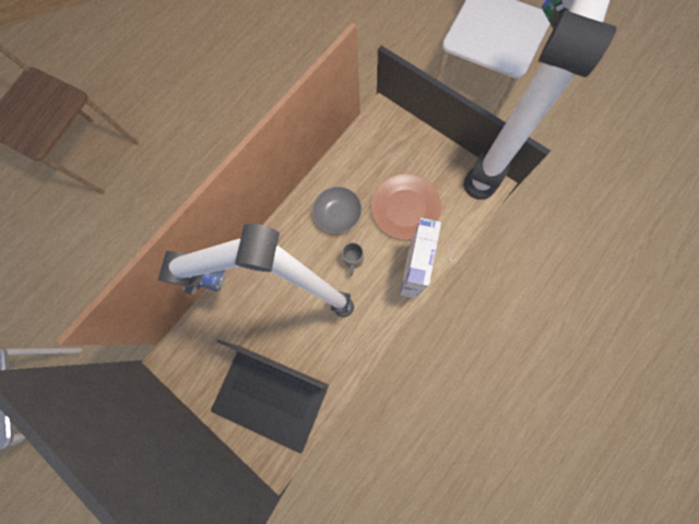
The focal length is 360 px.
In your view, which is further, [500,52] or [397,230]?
[500,52]

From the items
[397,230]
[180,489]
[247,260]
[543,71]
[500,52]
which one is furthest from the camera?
[500,52]

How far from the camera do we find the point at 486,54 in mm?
1800

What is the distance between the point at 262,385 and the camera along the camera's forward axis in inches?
46.79

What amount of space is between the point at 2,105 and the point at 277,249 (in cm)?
232.8

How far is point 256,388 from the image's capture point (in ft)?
3.90

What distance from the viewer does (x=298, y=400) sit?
117.1cm

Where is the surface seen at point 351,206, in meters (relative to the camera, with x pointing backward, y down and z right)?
(-1.316, -0.202, 0.006)

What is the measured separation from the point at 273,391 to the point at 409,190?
0.85m

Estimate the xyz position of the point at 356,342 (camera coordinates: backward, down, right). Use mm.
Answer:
(-1215, 272, 24)

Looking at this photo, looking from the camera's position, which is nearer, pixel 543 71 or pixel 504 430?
pixel 543 71

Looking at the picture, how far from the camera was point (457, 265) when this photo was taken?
6.672 ft

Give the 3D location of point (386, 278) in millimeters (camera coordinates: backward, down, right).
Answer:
(-1257, 59, 128)

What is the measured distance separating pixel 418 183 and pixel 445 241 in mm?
234

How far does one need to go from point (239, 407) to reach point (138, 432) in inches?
12.65

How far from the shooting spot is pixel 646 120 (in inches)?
85.28

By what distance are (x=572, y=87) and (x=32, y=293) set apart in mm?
3526

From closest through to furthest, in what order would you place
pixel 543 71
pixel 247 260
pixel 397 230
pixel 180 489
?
1. pixel 247 260
2. pixel 543 71
3. pixel 180 489
4. pixel 397 230

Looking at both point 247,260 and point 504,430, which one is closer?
point 247,260

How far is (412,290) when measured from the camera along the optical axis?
43.53 inches

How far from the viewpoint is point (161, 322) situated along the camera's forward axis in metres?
1.42

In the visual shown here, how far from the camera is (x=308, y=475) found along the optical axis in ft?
6.02

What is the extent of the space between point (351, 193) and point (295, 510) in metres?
1.60
